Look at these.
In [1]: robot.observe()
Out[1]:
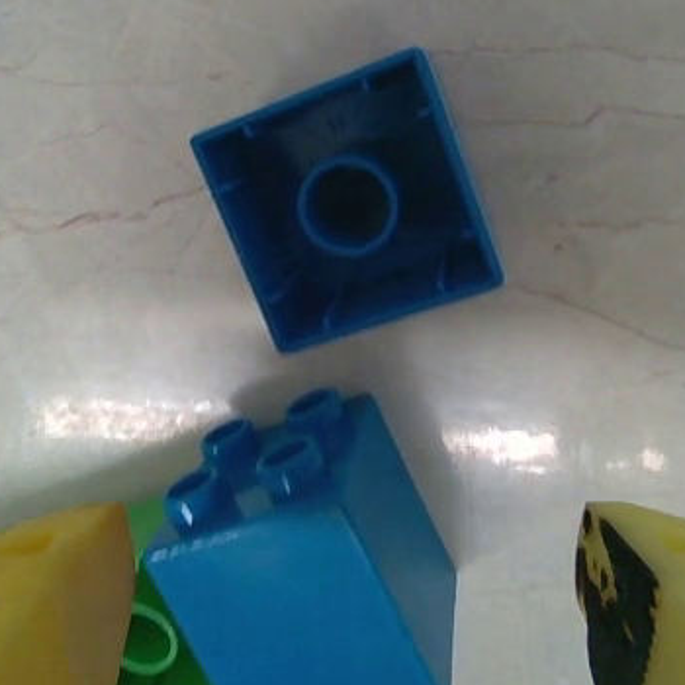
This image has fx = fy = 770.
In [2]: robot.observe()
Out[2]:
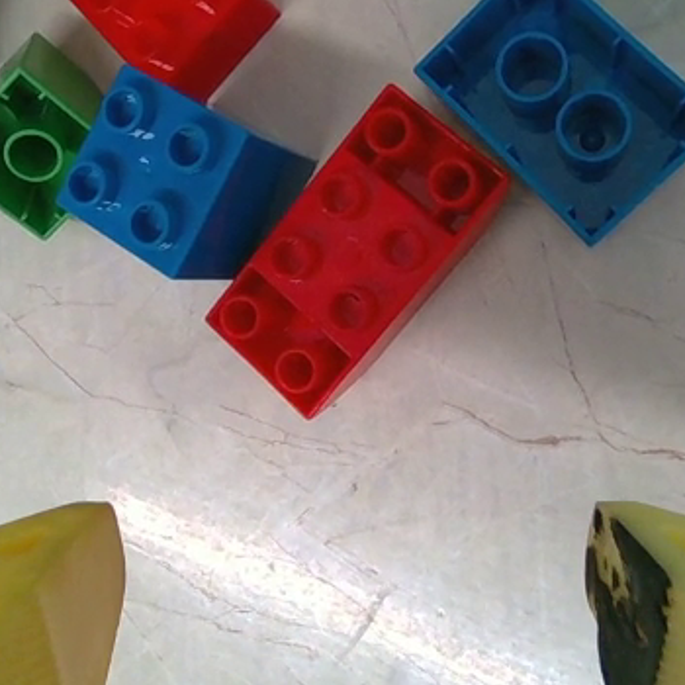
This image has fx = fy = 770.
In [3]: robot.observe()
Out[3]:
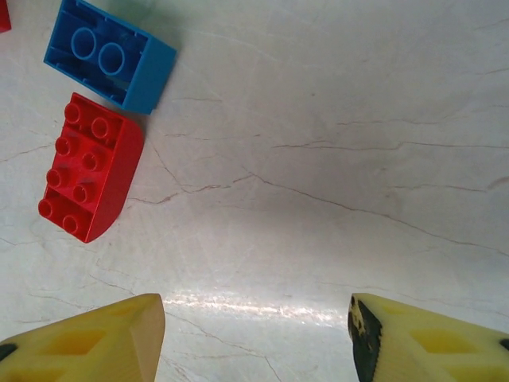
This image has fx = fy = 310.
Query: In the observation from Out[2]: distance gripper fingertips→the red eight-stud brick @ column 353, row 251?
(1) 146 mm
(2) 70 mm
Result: (2) 70 mm
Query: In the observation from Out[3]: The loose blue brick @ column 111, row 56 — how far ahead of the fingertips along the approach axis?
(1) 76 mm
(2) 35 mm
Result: (1) 76 mm
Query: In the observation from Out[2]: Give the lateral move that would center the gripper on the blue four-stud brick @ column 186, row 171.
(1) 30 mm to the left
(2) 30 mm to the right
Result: (1) 30 mm to the left
